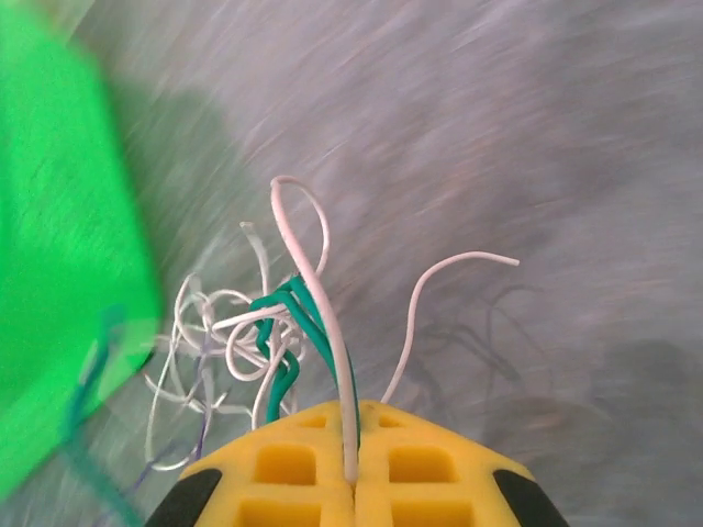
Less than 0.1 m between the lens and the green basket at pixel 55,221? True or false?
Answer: False
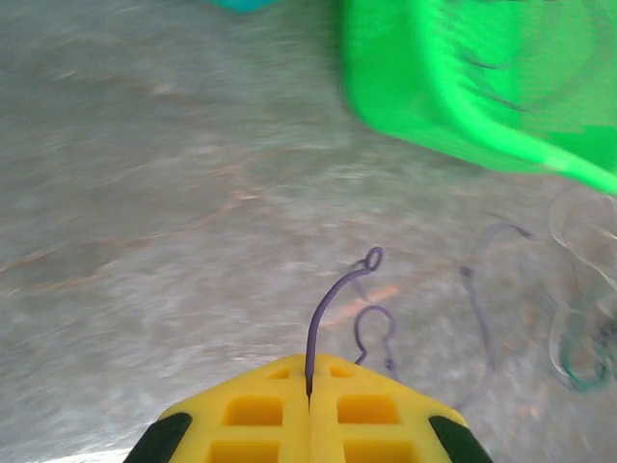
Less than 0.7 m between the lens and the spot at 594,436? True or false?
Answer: True
